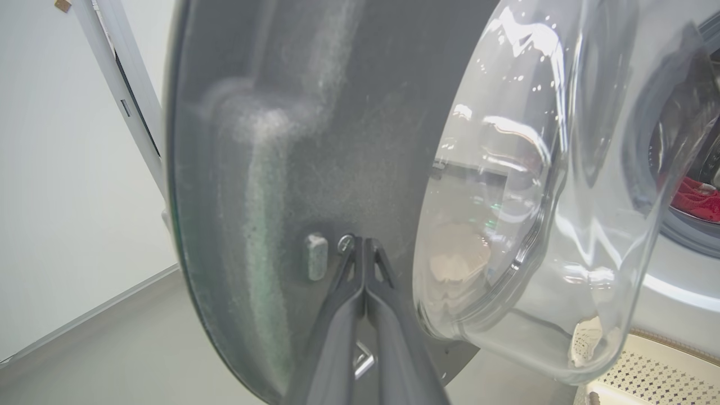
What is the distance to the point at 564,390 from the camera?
449mm

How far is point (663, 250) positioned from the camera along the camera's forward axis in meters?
0.359

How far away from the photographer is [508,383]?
1.522 ft

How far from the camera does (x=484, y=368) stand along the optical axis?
0.490 metres

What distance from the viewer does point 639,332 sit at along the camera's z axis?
38.9 centimetres

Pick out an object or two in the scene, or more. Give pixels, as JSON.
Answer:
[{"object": "white post", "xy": [124, 101]}]

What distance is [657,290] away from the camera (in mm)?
369

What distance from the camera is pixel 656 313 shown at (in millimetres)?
381

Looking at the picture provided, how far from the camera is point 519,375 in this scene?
47.4cm
